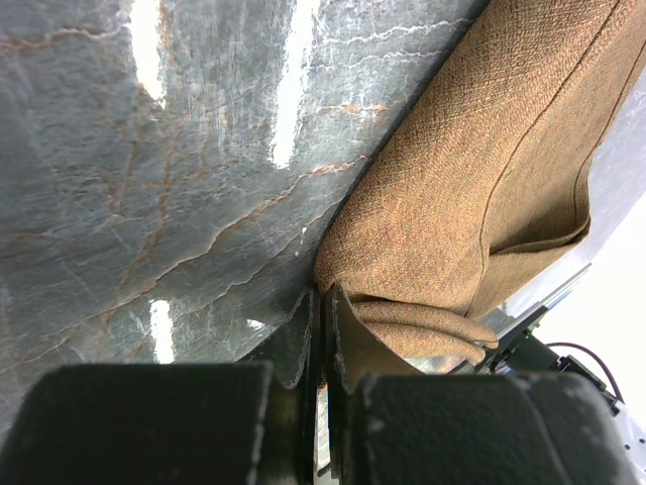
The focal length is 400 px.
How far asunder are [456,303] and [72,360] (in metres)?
0.206

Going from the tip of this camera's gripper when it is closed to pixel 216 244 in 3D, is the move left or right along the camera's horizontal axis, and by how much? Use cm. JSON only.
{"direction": "left", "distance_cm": 2.9}

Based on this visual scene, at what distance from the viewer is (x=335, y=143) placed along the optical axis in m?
0.114

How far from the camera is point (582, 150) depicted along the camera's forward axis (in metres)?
0.266

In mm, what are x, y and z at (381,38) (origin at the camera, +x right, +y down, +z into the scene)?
(14, -53, 102)

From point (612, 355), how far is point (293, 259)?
89.0 cm

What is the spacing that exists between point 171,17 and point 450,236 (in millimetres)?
158

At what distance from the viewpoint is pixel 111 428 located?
0.099 feet

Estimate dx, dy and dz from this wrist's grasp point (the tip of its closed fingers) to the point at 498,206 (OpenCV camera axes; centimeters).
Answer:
(10.0, -4.0, 7.8)

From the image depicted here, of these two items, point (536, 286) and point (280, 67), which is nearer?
point (280, 67)

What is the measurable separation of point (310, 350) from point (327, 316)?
0.088 ft

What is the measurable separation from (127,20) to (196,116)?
0.070ft

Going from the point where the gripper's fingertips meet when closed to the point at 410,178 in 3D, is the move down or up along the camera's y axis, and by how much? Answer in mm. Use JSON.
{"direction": "up", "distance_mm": 41}

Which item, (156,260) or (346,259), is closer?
(156,260)

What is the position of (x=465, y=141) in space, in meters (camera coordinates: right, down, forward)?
(0.050, -0.037, 0.144)

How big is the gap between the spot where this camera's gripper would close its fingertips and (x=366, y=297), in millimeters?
26

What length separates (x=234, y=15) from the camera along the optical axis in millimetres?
76

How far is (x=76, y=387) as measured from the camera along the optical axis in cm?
3.2

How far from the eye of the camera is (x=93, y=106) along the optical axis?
0.228 feet

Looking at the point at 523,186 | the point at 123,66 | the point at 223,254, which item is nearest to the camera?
the point at 123,66

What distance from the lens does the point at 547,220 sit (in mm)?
293

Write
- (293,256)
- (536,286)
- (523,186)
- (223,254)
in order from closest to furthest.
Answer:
(223,254), (293,256), (523,186), (536,286)

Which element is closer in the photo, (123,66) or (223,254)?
(123,66)

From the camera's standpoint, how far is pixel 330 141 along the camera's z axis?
11.2 centimetres

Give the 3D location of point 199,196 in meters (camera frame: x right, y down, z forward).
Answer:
(-0.031, -0.011, 0.095)

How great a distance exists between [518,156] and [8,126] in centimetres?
20.1

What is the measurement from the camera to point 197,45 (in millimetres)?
75
